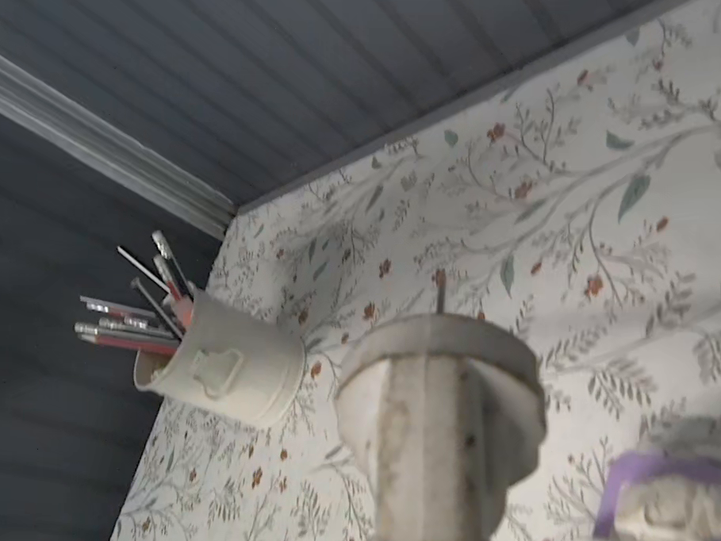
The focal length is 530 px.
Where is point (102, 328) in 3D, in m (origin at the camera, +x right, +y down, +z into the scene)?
(-0.221, 0.050, 0.513)

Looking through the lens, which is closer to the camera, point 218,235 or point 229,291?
point 229,291

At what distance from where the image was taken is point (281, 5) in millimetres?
528

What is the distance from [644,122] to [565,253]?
0.094 m

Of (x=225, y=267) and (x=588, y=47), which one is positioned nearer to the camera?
(x=588, y=47)

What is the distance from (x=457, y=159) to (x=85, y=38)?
451mm

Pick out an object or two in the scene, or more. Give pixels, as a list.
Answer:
- white plug (436,420)

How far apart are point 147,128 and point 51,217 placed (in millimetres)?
163

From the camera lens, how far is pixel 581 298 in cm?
30.7

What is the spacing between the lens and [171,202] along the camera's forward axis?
86.4 centimetres

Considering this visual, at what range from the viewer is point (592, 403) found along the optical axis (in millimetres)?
272

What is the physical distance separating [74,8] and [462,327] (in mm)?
673

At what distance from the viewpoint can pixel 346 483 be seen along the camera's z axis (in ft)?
1.305

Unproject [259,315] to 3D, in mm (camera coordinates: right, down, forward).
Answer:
(-108, 49, 630)

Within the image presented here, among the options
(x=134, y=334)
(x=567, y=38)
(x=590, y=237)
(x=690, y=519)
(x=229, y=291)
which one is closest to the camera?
(x=690, y=519)

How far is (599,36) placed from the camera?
0.396 m

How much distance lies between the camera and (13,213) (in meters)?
0.755

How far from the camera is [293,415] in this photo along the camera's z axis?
49.1 centimetres
